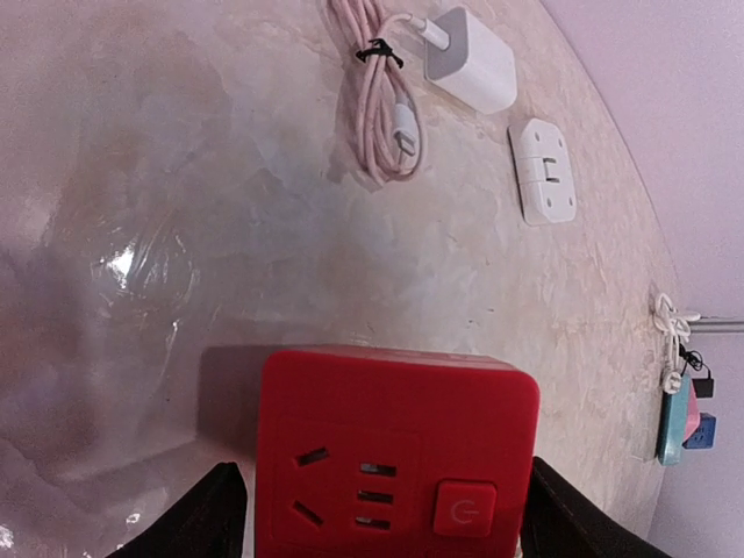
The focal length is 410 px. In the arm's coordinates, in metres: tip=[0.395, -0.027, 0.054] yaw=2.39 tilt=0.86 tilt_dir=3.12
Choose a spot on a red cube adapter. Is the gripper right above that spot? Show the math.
Red cube adapter: at (396, 452)
Spot straight below the gripper: (378, 482)
Offset right in the image ≈ -0.010 m (as if seen from straight overhead; perspective puts the point's pixel right of the landing spot)
Offset up in the image ≈ 0.015 m
Image right, in the arm's axes = (cos(yaw), sin(yaw)) = (cos(2.39), sin(2.39)) = (-0.731, 0.683)
Image up, in the arm's axes = (-sin(yaw), cos(yaw)) = (-0.683, -0.731)
Move = offset right · image right + offset up · image up = -0.010 · (-0.731, 0.683) + 0.015 · (-0.683, -0.731) = (-0.003, -0.018) m
New position = tip + move = (0.395, -0.027) + (-0.003, -0.018) = (0.392, -0.045) m
Distance to move = √((-0.003)² + (-0.018)²) = 0.018 m
Lined up (within 0.02 m)? 0.018 < 0.02, so yes
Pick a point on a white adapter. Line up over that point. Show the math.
White adapter: at (538, 142)
Spot straight below the gripper: (378, 482)
Offset right in the image ≈ 0.152 m
Offset up in the image ≈ 0.139 m
Image right, in the arm's axes = (cos(yaw), sin(yaw)) = (cos(2.39), sin(2.39)) = (-0.731, 0.683)
Image up, in the arm's axes = (-sin(yaw), cos(yaw)) = (-0.683, -0.731)
Move = offset right · image right + offset up · image up = 0.152 · (-0.731, 0.683) + 0.139 · (-0.683, -0.731) = (-0.206, 0.002) m
New position = tip + move = (0.395, -0.027) + (-0.206, 0.002) = (0.189, -0.025) m
Distance to move = √((-0.206)² + 0.002²) = 0.206 m
Lined up before the move (within 0.02 m)? 0.206 ≥ 0.02, so no
